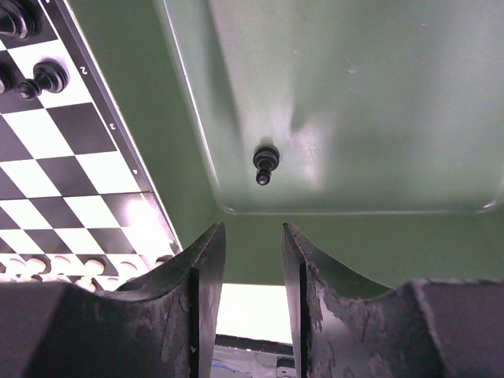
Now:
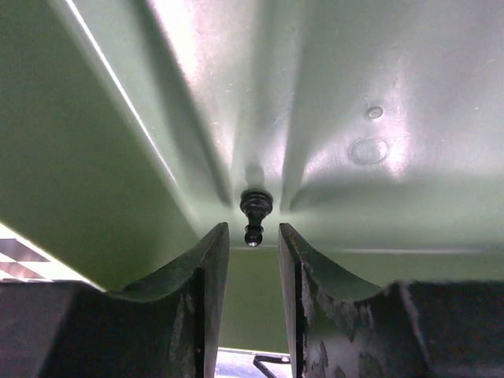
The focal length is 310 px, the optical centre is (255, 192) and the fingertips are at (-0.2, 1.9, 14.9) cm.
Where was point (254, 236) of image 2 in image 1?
[263, 176]
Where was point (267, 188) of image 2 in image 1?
[275, 144]
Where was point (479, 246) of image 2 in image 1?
[452, 206]
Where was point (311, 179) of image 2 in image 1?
[310, 137]
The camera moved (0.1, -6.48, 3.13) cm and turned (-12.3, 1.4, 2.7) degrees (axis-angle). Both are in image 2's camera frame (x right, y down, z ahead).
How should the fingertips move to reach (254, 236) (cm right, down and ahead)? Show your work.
Same point in image 1: (263, 176)
Lens distortion: small
Without the rotation = (263, 176) rotated by (12.3, -1.4, -2.7) degrees = (253, 107)
Parallax in y = 107 - 236 = -129 px
Pixels from centre = 107 - 192 = -85 px
Depth = (focal length * move down - pixels from centre * move ahead) / parallax = (310 * (-6.48) - (-85) * 3.13) / (-129) = (-2008.8 - (-266.05)) / (-129) = -1742.75 / (-129) = 13.5 cm
Right of the camera = (x - centre x) * depth / focal length = (254 - 255) * 13.5 / 310 = 0.0 cm
Down from the camera = (y - centre y) * depth / focal length = (236 - 192) * 13.5 / 310 = 1.9 cm
From the fingertips = (right, down, depth) - fingertips = (0.0, 1.9, 13.5) - (-0.2, 1.9, 14.9) = (0.2, 0.0, -1.4) cm
Between the fingers? maybe
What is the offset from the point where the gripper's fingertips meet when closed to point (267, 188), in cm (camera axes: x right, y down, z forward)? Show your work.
Same point in image 1: (275, 144)
Lens distortion: small
Without the rotation = (275, 144) rotated by (12.3, -1.4, -2.7) degrees = (264, 72)
Parallax in y = 72 - 188 = -116 px
Pixels from centre = 72 - 192 = -120 px
Depth = (focal length * move down - pixels from centre * move ahead) / parallax = (310 * (-6.48) - (-120) * 3.13) / (-116) = (-2008.8 - (-375.6)) / (-116) = -1633.2 / (-116) = 14.1 cm
Right of the camera = (x - centre x) * depth / focal length = (267 - 255) * 14.1 / 310 = 0.5 cm
Down from the camera = (y - centre y) * depth / focal length = (188 - 192) * 14.1 / 310 = -0.2 cm
From the fingertips = (right, down, depth) - fingertips = (0.5, -0.2, 14.1) - (-0.2, 1.9, 14.9) = (0.7, -2.1, -0.8) cm
Between the fingers? no
